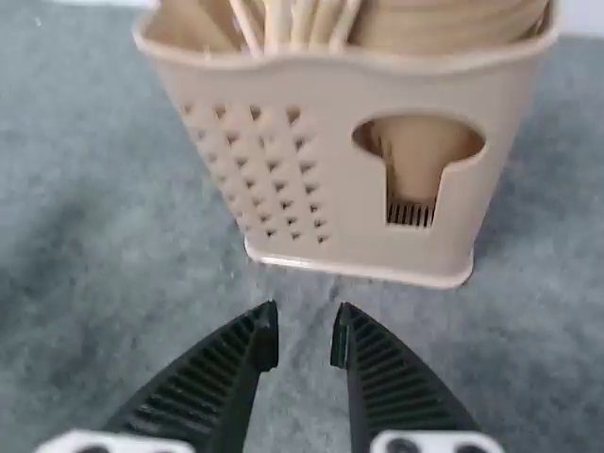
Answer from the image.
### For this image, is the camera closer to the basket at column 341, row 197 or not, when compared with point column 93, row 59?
yep

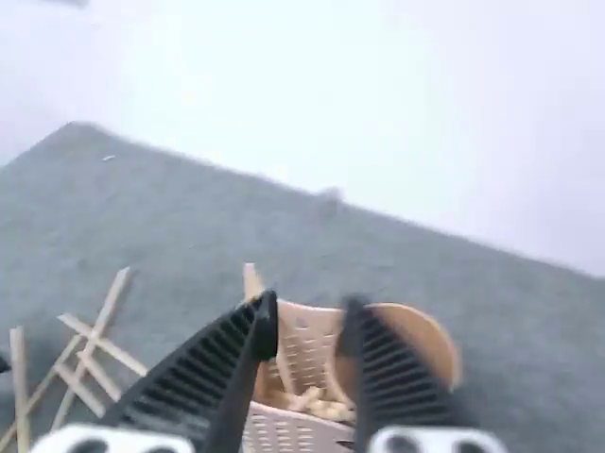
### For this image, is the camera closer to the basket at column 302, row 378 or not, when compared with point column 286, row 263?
yep

